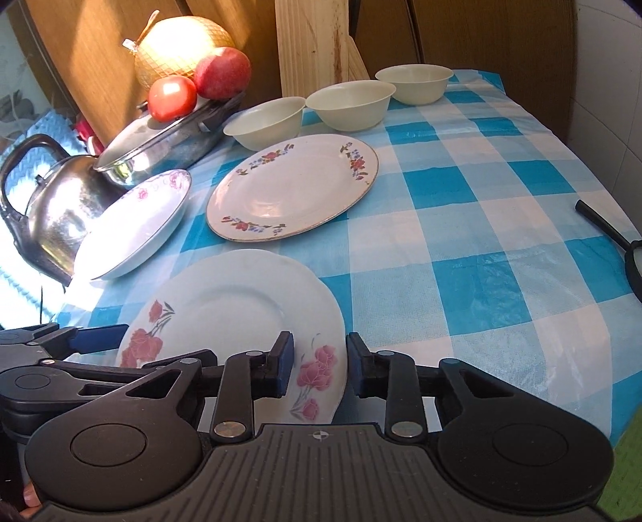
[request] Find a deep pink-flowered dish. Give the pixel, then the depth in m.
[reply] 137,225, 0.352 m
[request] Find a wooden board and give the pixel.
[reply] 317,45
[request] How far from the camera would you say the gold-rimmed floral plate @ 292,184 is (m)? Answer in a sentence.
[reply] The picture puts the gold-rimmed floral plate @ 292,184 at a depth of 0.290 m.
